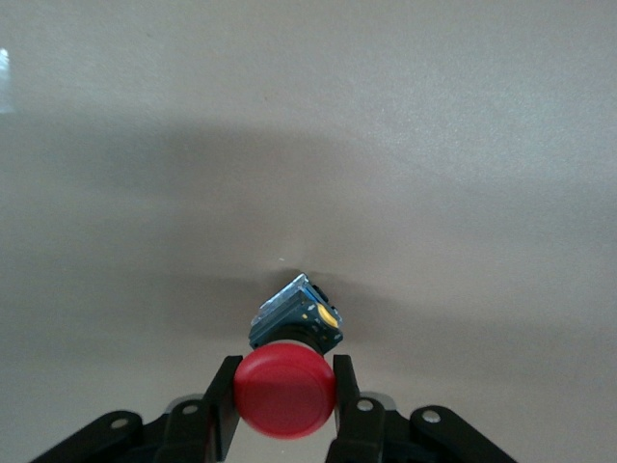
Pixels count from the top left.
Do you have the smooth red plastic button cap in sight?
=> yes
